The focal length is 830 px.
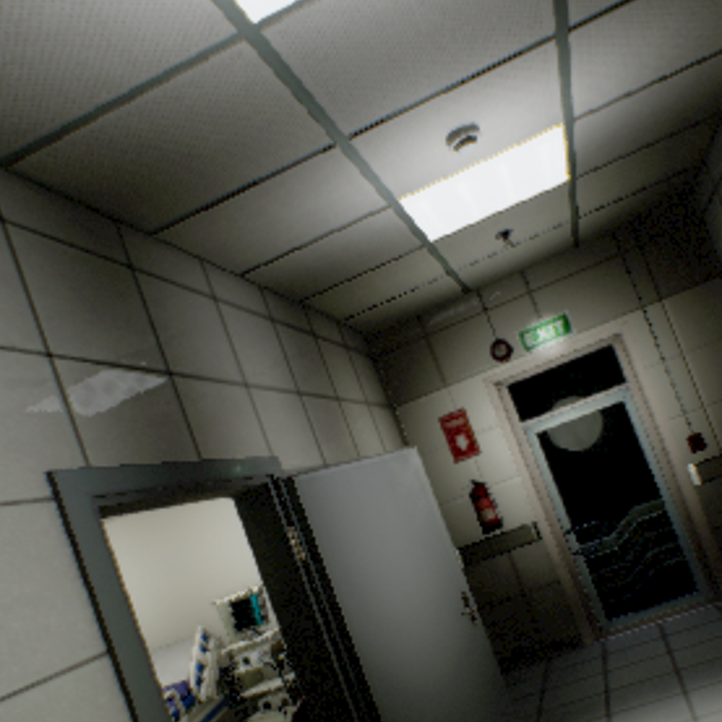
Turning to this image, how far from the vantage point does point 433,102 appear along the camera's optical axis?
147 inches

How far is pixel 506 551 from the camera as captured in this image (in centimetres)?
724

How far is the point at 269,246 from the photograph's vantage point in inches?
183

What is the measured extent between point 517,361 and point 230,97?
478 cm

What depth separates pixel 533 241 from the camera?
659 cm

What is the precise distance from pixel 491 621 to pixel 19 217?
222 inches

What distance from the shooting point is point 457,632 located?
4.85 meters

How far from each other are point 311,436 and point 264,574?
45.9 inches

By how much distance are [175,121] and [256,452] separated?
5.43 feet

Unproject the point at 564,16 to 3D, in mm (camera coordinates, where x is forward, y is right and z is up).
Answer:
(3452, 812, 1335)

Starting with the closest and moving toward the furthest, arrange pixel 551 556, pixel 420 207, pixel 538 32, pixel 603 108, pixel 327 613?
pixel 538 32 → pixel 327 613 → pixel 603 108 → pixel 420 207 → pixel 551 556

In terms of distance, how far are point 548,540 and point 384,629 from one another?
332cm

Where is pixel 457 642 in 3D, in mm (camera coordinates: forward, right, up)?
(4803, 582, -1695)

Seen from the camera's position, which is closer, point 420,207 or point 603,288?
point 420,207

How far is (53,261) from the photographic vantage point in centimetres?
311

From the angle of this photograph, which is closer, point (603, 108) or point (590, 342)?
point (603, 108)

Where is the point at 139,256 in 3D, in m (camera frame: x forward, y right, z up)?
(3.82, -0.97, 0.44)

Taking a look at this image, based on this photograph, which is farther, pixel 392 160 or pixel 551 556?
pixel 551 556

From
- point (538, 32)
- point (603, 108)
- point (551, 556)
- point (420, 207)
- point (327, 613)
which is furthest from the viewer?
point (551, 556)

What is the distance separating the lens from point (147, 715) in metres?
2.41

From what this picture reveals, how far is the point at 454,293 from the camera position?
7343 millimetres

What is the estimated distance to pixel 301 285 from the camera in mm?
5526

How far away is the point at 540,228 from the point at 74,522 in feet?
15.2
